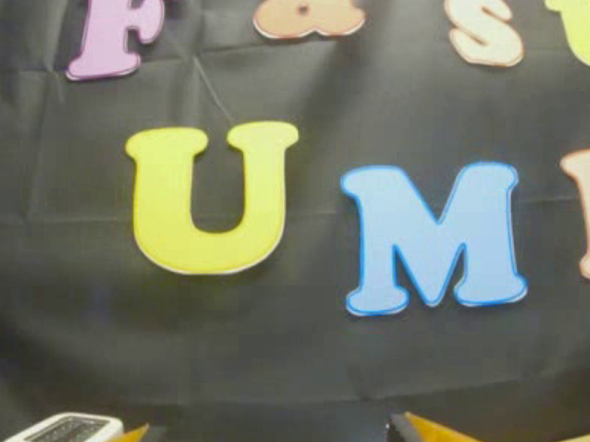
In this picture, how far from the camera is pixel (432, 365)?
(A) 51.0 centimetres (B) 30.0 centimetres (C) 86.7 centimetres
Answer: C
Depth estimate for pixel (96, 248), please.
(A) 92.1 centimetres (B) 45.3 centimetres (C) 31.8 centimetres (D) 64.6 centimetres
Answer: A
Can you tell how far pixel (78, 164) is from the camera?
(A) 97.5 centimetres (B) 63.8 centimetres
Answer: A
